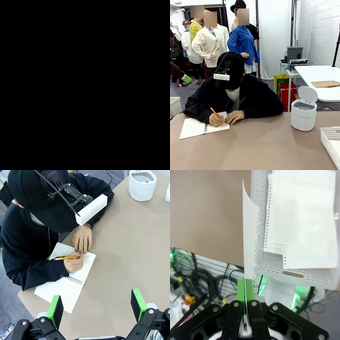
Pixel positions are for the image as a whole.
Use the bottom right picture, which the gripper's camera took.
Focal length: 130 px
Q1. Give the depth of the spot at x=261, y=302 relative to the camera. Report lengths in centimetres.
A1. 11.1cm.

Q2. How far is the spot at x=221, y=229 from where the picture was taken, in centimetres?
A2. 39.7cm.

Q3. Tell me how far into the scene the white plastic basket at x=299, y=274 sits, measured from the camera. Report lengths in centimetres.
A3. 29.4cm.

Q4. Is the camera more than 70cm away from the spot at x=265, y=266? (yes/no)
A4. No.

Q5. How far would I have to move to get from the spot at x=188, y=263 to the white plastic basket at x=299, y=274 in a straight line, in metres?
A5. 0.700m.

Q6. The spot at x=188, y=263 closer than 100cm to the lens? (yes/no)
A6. Yes.

